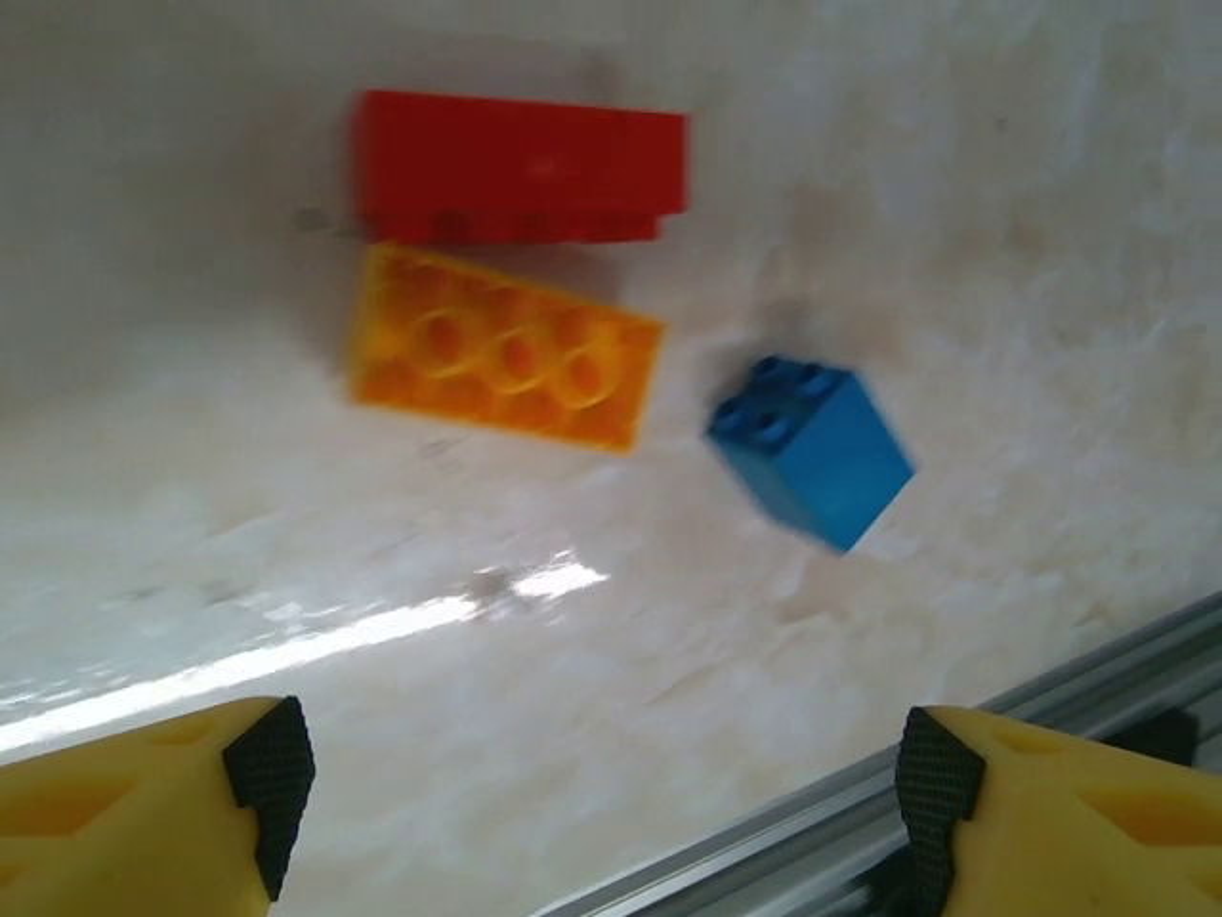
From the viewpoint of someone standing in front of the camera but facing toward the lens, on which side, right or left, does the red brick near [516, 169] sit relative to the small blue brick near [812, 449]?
right

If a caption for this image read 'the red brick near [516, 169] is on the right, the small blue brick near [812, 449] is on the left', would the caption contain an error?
yes

